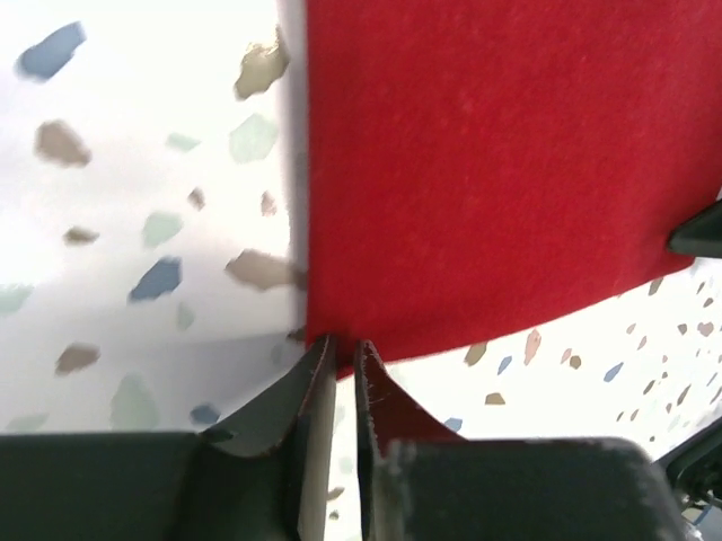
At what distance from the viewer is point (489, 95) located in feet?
0.50

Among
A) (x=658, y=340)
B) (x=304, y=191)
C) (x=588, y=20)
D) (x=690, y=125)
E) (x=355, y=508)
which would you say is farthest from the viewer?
(x=658, y=340)

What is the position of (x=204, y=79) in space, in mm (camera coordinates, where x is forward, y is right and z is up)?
(111, -42, 49)

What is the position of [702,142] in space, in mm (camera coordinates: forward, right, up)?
(223, 172, 68)

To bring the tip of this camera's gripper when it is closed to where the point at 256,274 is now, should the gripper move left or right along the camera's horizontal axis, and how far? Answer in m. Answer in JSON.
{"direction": "left", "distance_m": 0.026}

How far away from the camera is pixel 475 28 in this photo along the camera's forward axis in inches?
5.54

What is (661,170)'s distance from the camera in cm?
21.5

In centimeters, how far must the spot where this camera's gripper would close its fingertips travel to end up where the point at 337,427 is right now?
4.4

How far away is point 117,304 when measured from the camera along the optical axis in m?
0.12

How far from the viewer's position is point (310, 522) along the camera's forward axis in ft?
0.32

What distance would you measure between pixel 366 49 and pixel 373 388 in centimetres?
9.5

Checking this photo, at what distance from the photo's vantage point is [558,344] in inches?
9.20

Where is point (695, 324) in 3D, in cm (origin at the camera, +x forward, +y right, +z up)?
(31.7, 23.9, -3.6)

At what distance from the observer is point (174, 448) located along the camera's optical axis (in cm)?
3.7

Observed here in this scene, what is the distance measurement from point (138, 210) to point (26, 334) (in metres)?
0.04

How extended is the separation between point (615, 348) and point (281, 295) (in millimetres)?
222

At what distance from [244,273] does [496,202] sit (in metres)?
0.10

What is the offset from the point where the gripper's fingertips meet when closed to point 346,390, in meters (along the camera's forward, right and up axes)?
(0.020, 0.000, -0.020)

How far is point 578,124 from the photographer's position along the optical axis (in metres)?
0.18

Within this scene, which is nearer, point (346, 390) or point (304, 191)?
point (304, 191)

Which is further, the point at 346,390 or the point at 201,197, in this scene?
the point at 346,390

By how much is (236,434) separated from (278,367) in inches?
3.12

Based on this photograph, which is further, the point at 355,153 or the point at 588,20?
the point at 588,20

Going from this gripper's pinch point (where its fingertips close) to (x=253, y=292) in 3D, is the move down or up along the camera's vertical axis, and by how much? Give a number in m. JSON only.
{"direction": "up", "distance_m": 0.019}

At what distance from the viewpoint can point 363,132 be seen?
134 mm

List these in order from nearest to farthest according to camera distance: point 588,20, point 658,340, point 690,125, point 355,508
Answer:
1. point 588,20
2. point 355,508
3. point 690,125
4. point 658,340

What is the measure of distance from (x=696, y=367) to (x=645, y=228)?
19.3cm
